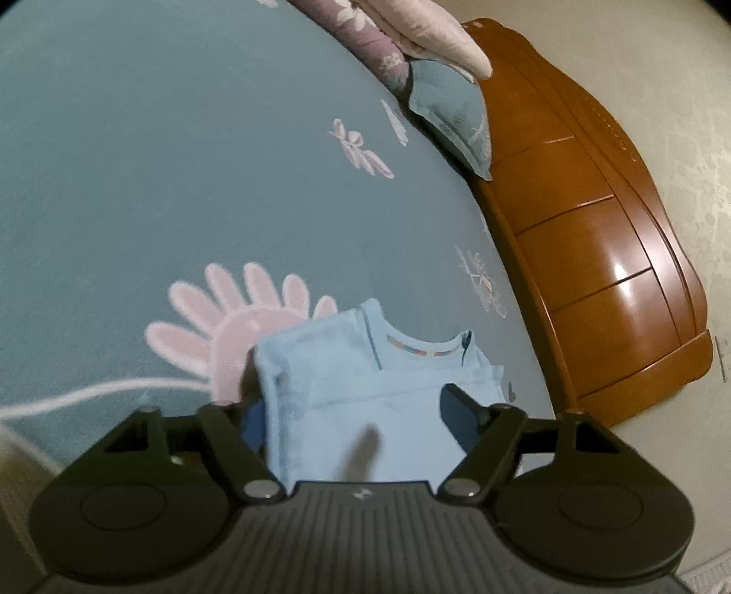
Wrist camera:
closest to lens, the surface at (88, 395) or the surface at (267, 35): The surface at (88, 395)
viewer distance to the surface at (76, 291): 8.8 centimeters
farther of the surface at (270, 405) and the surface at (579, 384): The surface at (579, 384)
